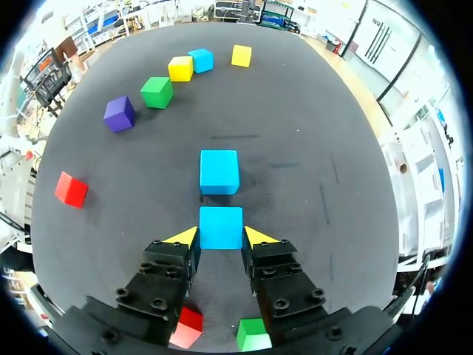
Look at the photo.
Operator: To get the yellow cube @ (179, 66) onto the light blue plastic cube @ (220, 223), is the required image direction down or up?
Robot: down
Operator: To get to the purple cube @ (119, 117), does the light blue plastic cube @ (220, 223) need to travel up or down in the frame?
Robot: up
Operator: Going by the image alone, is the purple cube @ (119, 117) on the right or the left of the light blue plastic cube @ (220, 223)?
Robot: left
